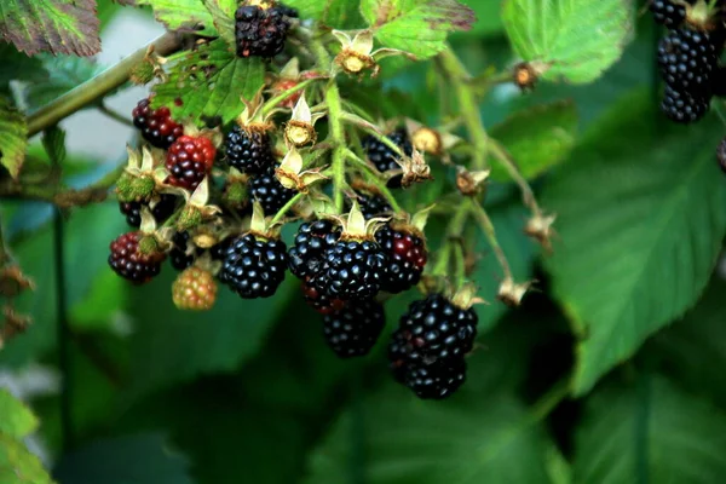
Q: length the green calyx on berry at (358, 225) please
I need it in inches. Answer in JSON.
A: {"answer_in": 0.6}
